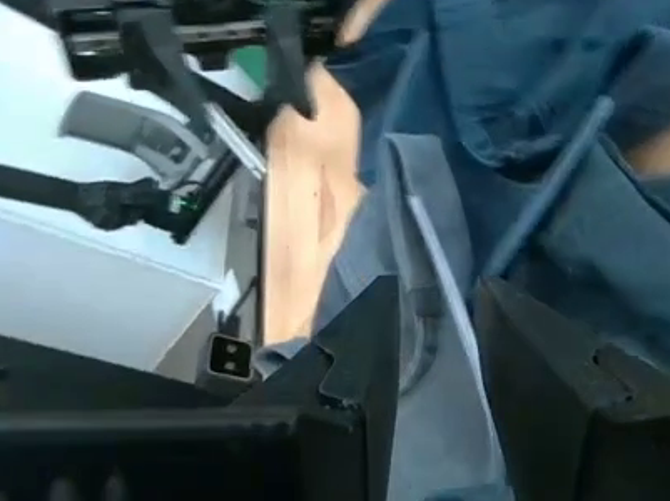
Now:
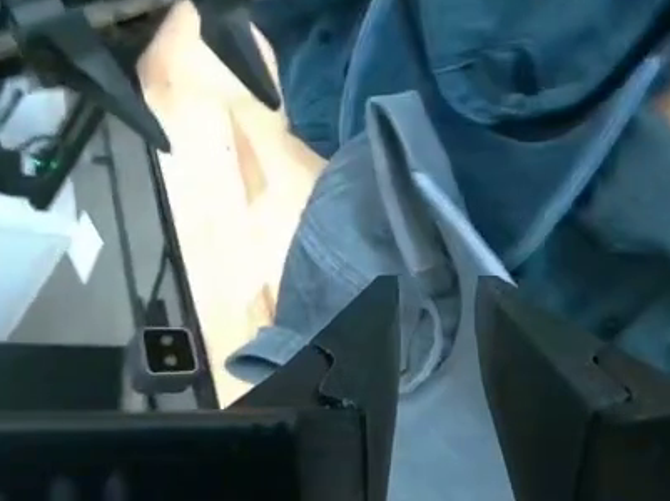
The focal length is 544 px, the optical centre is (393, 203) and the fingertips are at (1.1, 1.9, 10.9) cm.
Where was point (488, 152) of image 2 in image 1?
[495, 193]
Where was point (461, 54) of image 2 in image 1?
[482, 107]
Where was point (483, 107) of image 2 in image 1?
[493, 153]
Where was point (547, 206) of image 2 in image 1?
[513, 231]
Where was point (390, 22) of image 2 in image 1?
[423, 78]
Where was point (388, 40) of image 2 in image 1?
[420, 93]
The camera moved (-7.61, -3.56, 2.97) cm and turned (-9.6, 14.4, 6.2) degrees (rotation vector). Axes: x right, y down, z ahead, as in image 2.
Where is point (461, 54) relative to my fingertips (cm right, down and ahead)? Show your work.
In image 1: (482, 107)
Lens distortion: small
With the camera's turn undone = (482, 107) rotated by (9.6, -14.4, -6.2) degrees = (329, 8)
Shift in x = 329 − 461 = -132 px
Pixels from centre = 329 − 393 = -64 px
Depth = (focal length × move right − pixels from centre × move ahead) / shift = (544 × (-7.61) − (-64) × 2.97) / (-132) = (-4139.84 − (-190.08)) / (-132) = -3949.76 / (-132) = 29.9 cm
Right of the camera = (x − centre x) × depth / focal length = (461 − 393) × 29.9 / 544 = 3.7 cm
Down from the camera = (y − centre y) × depth / focal length = (54 − 203) × 29.9 / 544 = -8.2 cm
Offset = (right, down, depth) − fingertips = (3.7, -8.2, 29.9) − (1.1, 1.9, 10.9) = (2.6, -10.1, 19.0) cm
Would the fingertips close on that exact spot? no
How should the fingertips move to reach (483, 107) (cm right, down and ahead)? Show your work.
In image 1: (493, 153)
Lens distortion: small
With the camera's turn undone = (493, 153) rotated by (9.6, -14.4, -6.2) degrees = (345, 56)
Shift in x = 345 − 483 = -138 px
Pixels from centre = 345 − 393 = -48 px
Depth = (focal length × move right − pixels from centre × move ahead) / shift = (544 × (-7.61) − (-48) × 2.97) / (-138) = (-4139.84 − (-142.56)) / (-138) = -3997.28 / (-138) = 29.0 cm
Right of the camera = (x − centre x) × depth / focal length = (483 − 393) × 29.0 / 544 = 4.8 cm
Down from the camera = (y − centre y) × depth / focal length = (107 − 203) × 29.0 / 544 = -5.1 cm
Offset = (right, down, depth) − fingertips = (4.8, -5.1, 29.0) − (1.1, 1.9, 10.9) = (3.7, -7.0, 18.1) cm
Would the fingertips close on that exact spot? no
